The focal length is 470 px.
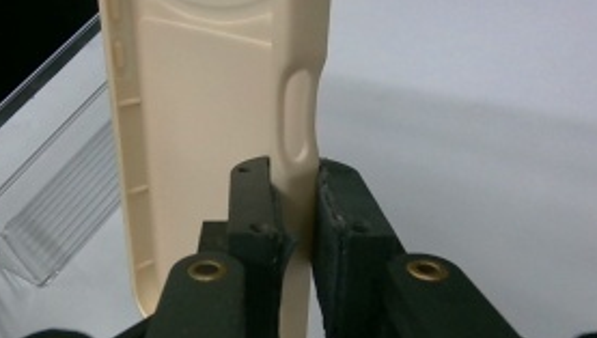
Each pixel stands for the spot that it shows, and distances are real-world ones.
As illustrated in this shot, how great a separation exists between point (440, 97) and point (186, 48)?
0.201m

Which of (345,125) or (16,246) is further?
(16,246)

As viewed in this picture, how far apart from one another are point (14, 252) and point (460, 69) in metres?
0.336

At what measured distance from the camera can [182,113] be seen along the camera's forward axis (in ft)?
0.400

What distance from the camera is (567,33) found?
27.3cm

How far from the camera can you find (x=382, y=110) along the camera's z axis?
0.289 meters

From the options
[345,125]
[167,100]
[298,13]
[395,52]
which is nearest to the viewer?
[298,13]

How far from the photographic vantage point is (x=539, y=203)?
220mm

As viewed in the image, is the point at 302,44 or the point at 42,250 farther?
the point at 42,250

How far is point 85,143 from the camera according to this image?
38.8cm

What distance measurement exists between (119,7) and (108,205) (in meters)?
0.235

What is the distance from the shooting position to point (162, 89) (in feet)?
0.417

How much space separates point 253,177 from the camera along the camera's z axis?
83 mm

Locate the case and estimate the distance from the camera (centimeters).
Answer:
(195, 95), 11.3 centimeters

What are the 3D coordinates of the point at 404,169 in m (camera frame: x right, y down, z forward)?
(0.056, 0.000, 0.258)

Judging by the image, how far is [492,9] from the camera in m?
0.308

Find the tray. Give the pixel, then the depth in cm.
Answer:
[26, 203], 36.7 cm

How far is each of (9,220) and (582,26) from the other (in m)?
0.419

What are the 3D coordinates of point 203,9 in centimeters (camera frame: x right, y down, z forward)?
(-2.1, -3.5, 10.1)
